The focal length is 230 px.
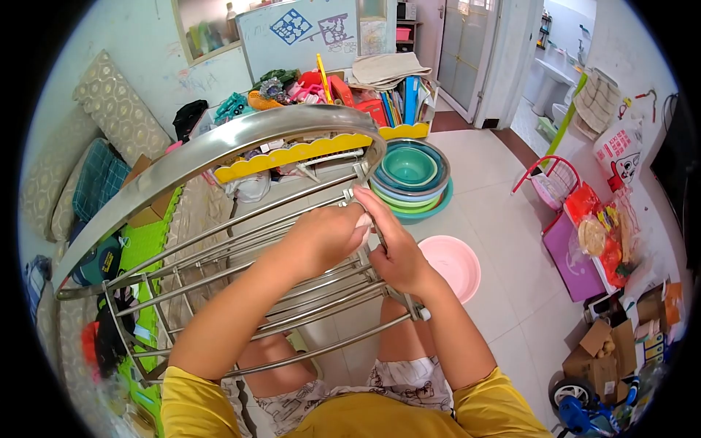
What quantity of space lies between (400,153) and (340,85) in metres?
0.435

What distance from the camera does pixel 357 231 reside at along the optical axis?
0.282m

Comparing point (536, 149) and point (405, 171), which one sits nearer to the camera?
point (405, 171)

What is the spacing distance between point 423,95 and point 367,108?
27.9 cm

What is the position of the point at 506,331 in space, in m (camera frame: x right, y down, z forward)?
(0.673, 0.521, 0.783)

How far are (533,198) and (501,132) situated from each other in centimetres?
86.7

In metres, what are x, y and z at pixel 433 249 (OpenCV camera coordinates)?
(0.349, 0.149, 1.047)

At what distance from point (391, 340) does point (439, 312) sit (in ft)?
0.727

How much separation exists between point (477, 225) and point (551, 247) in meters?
0.549

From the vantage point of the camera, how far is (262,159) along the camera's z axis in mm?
1018

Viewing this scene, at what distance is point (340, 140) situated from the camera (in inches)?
43.64

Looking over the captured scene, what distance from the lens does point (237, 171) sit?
102.6 cm

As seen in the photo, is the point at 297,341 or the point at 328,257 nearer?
the point at 328,257

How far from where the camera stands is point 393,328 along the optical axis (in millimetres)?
440

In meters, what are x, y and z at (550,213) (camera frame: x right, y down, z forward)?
(1.241, -0.038, 1.082)

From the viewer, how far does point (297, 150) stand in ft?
3.390

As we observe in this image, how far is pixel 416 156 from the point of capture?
3.412 ft

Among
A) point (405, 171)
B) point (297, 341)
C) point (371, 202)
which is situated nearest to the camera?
point (371, 202)

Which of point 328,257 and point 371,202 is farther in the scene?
point 371,202

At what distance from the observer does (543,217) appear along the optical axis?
44.87 inches

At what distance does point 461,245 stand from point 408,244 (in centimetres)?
78.5

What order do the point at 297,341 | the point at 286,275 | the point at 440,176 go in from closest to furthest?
the point at 286,275, the point at 297,341, the point at 440,176

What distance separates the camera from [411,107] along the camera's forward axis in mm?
1049
